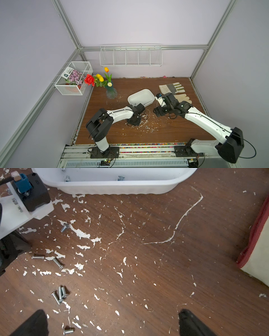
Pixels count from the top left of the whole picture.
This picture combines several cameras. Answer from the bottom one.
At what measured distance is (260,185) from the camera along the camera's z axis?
26.2 centimetres

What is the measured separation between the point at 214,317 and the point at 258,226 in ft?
0.46

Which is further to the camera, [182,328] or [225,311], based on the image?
[225,311]

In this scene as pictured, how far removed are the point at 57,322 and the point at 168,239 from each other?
0.23 metres

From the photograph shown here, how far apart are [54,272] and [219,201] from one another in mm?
296

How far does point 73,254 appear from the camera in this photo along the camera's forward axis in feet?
0.84

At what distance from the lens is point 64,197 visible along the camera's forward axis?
25.6 centimetres

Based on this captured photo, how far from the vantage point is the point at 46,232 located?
255mm

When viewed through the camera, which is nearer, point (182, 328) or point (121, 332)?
point (182, 328)

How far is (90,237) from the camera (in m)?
0.26

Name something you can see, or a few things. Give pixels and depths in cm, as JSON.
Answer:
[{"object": "loose screws", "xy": [60, 294], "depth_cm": 24.8}]

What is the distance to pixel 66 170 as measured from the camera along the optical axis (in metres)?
0.25

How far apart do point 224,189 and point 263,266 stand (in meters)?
0.12

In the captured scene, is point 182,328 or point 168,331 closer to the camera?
point 182,328

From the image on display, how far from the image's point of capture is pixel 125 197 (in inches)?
10.14

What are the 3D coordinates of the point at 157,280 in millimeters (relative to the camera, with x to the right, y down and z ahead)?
(34, 41, 258)

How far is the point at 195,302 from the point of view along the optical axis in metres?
0.26

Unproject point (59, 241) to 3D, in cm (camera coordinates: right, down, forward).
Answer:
(-13.5, -1.8, 25.5)
